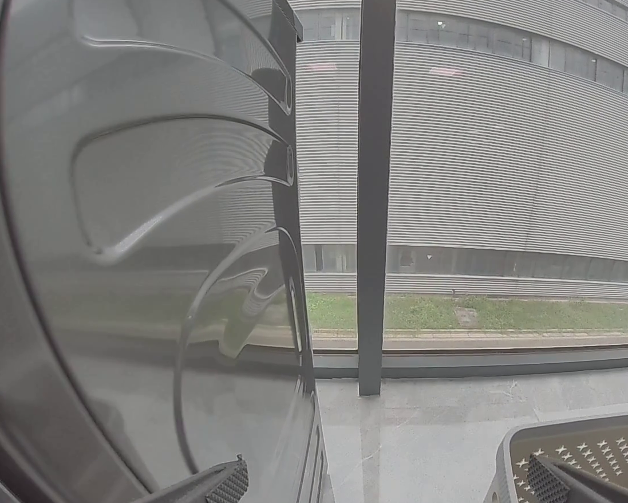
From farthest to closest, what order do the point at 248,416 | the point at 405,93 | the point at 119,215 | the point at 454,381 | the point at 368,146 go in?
the point at 454,381 → the point at 405,93 → the point at 368,146 → the point at 248,416 → the point at 119,215

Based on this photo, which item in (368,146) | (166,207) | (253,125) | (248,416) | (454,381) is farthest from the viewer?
(454,381)

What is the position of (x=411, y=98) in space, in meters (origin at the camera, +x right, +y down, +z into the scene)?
(0.231, -0.402, 0.717)

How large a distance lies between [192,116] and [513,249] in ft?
2.930

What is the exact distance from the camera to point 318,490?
1.536ft

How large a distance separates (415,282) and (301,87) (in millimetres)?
617

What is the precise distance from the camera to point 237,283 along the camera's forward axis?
22.8 centimetres

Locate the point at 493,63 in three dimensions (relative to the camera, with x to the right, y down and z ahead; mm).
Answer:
(432, -521, 644)

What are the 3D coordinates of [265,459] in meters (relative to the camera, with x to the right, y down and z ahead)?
(-0.055, 0.193, 0.244)

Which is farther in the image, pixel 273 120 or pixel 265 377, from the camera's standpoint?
pixel 273 120

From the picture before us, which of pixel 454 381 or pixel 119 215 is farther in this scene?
pixel 454 381

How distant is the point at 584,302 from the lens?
0.761m

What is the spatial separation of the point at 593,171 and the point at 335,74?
2.566 feet

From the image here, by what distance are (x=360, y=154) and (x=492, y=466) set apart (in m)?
0.791

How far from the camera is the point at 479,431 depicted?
2.014ft

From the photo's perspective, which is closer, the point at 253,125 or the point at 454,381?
the point at 253,125

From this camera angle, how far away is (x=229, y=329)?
0.211 metres

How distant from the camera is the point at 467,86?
2.221ft

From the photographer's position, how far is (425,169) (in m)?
0.761

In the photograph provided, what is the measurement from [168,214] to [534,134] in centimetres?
89.6

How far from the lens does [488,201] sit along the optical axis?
0.750 metres

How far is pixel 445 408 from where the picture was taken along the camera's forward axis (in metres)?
0.718

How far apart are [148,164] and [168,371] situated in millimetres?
98
